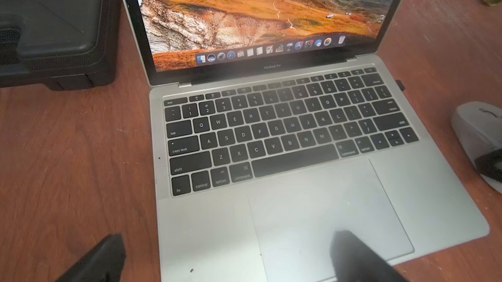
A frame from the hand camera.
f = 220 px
right of the claw: the silver laptop? Return a boolean.
=> True
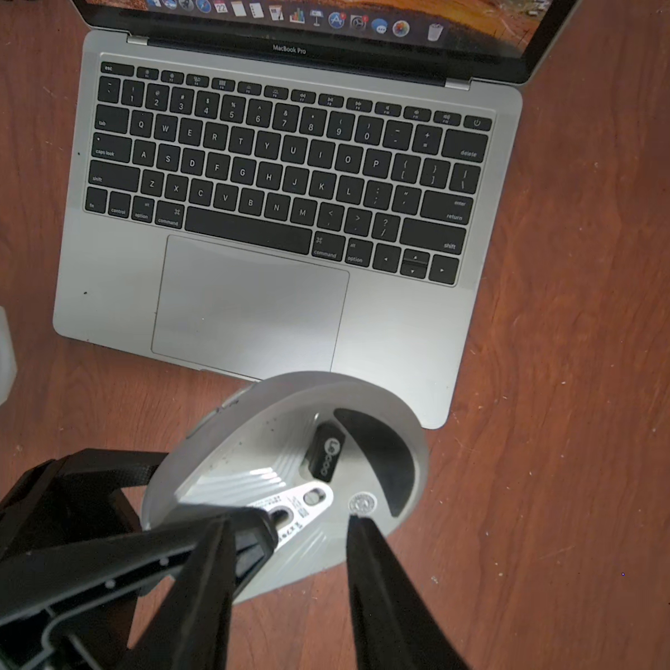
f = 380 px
right of the claw: the tiny black receiver? Return a boolean.
=> True
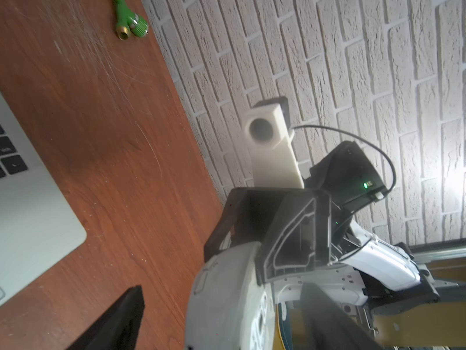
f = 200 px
right of the claw: the slim silver laptop? Return a boolean.
=> False
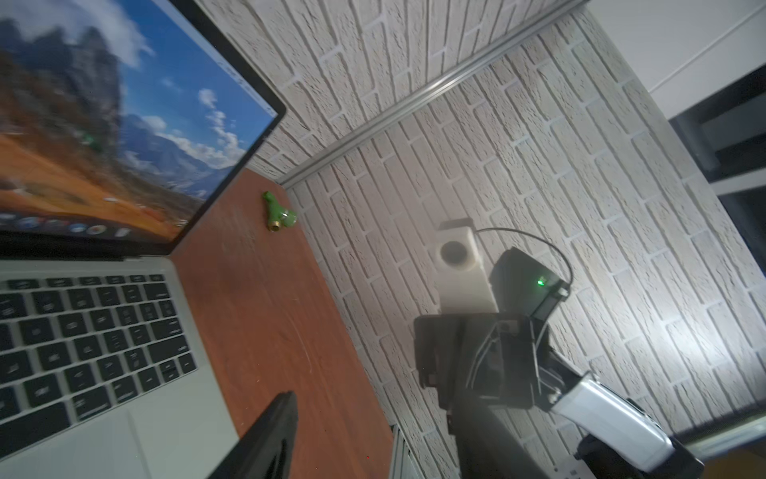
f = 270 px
right of the claw: the silver laptop? Return a boolean.
=> False
